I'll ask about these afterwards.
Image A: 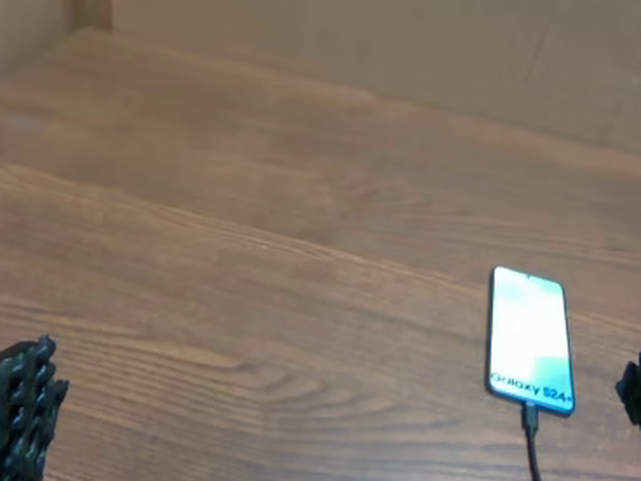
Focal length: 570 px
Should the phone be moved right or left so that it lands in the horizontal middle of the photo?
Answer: left
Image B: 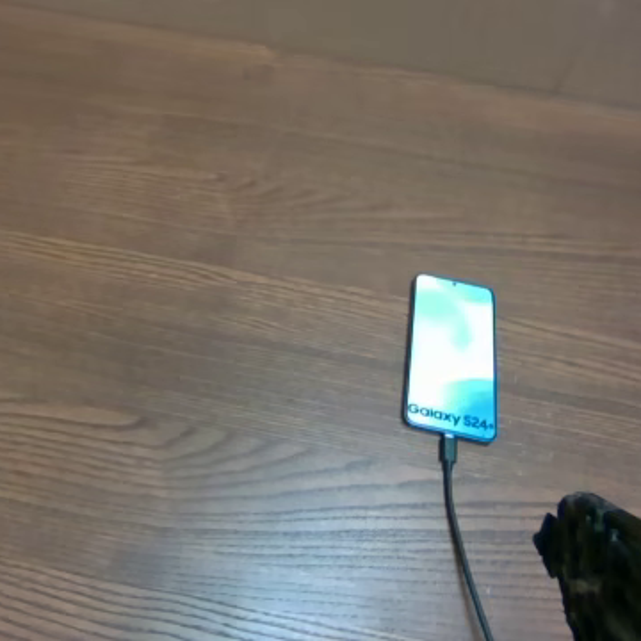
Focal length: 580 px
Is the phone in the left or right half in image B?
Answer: right
